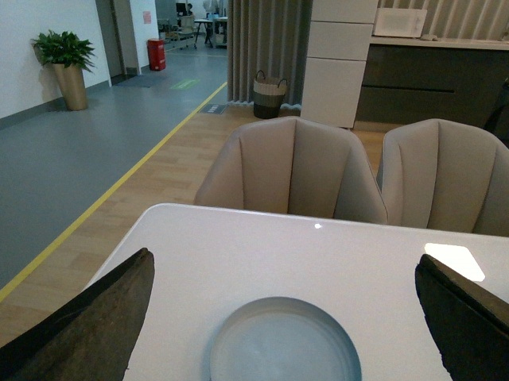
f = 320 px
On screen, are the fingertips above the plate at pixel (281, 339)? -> yes
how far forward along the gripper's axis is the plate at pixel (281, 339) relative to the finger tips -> approximately 221 millimetres
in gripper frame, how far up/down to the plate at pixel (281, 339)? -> down by 349 millimetres
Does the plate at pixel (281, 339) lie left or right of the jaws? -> right
